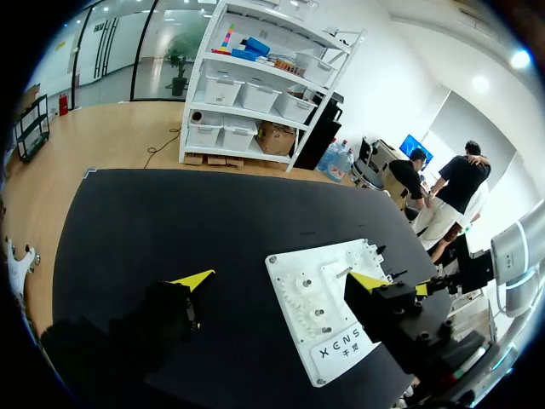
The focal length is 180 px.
Q1. Distance from the point at <226, 304> to the point at <366, 158> (inches)?
A1. 55.2

Q2. Distance from the point at <322, 307> to the point at <272, 130> (inches)?
A2. 59.0

Q3. Distance from the point at <312, 77> to the point at <360, 109> (inches)?
A3. 54.7

